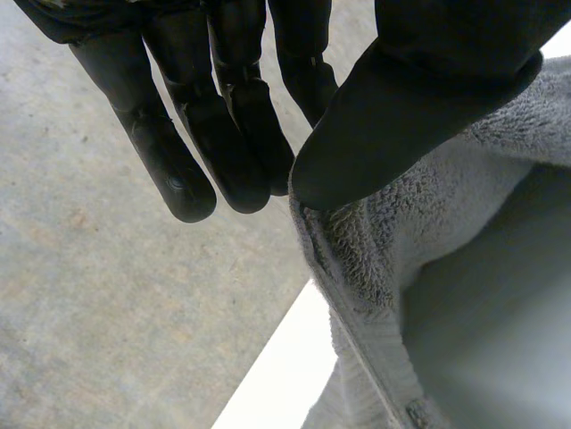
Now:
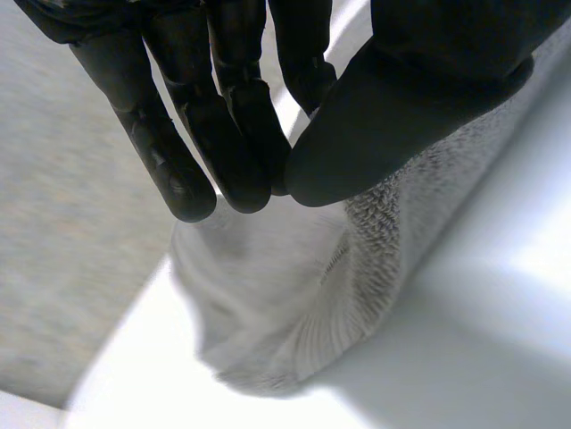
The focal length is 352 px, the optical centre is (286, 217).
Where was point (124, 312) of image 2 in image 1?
[216, 413]
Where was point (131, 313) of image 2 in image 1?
[224, 416]
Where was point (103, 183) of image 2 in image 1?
[204, 291]
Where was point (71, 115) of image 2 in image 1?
[182, 233]
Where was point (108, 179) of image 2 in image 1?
[208, 286]
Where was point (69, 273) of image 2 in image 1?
[171, 375]
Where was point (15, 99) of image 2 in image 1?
[142, 224]
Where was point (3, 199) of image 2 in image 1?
[126, 308]
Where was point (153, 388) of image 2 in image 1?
out of view
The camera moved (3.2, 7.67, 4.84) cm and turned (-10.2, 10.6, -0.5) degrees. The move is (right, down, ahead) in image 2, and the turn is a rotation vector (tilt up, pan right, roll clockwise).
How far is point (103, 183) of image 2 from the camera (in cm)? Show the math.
Same point in image 1: (204, 291)
Lens distortion: small
With the camera's turn undone = (204, 291) rotated by (10.2, -10.6, 0.5) degrees = (134, 229)
Disparity in y = 229 − 183 = 46 px
Pixels from centre = 229 − 217 = 12 px
Depth = (focal length × move down − pixels from centre × move ahead) ÷ disparity = (352 × 7.67 − 12 × 4.84) ÷ 46 = (2699.84 − 58.08) ÷ 46 = 2641.76 ÷ 46 = 57.4 cm
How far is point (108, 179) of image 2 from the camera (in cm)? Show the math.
Same point in image 1: (208, 286)
Lens distortion: small
With the camera's turn undone = (208, 286) rotated by (10.2, -10.6, 0.5) degrees = (138, 224)
Disparity in y = 224 − 179 = 45 px
Pixels from centre = 224 − 217 = 7 px
Depth = (focal length × move down − pixels from centre × move ahead) ÷ disparity = (352 × 7.67 − 7 × 4.84) ÷ 45 = (2699.84 − 33.88) ÷ 45 = 2665.96 ÷ 45 = 59.2 cm
